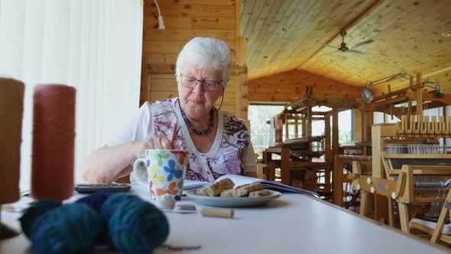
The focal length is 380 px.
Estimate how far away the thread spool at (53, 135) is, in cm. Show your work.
Edges: (55, 84), (52, 198)
Real size ≈ 12.8 cm
Size in the image = √((55 − 52)² + (198 − 84)²) = 114 px
Distance = focal length × real size / size in the image = 380 × 12.8 / 114 = 42.7 cm
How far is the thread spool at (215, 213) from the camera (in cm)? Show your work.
Edges: (200, 212), (234, 213)
Real size ≈ 4.8 cm
Size in the image = √((234 − 200)² + (213 − 212)²) = 34 px
Distance = focal length × real size / size in the image = 380 × 4.8 / 34 = 53.6 cm
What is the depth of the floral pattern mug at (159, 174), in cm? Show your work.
Edges: (132, 171), (185, 171)
Real size ≈ 9.6 cm
Size in the image = 185 − 132 = 53 px
Distance = focal length × real size / size in the image = 380 × 9.6 / 53 = 68.8 cm
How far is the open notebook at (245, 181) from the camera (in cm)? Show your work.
Edges: (184, 185), (316, 192)
Real size ≈ 31.9 cm
Size in the image = √((316 − 184)² + (192 − 185)²) = 132 px
Distance = focal length × real size / size in the image = 380 × 31.9 / 132 = 91.8 cm
